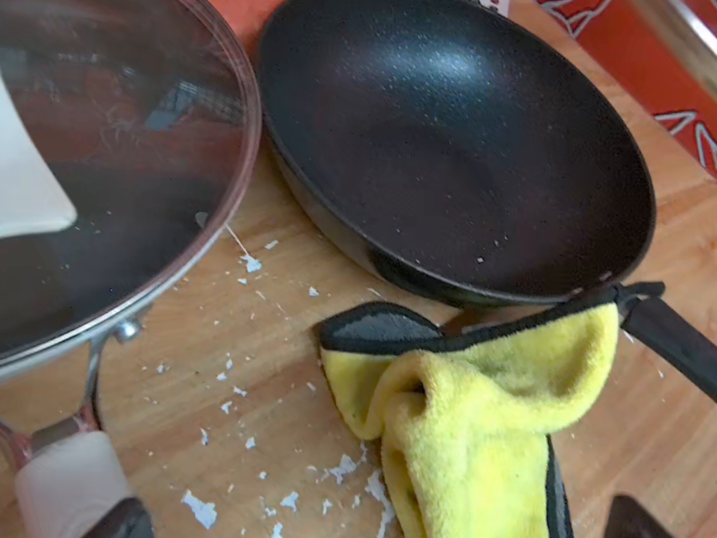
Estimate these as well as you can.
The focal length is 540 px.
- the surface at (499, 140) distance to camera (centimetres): 48.9
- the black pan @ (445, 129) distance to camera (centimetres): 49.2
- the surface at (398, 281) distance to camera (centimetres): 32.5
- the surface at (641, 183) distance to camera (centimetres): 40.6
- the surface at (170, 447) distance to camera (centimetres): 28.9
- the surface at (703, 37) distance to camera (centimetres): 13.9
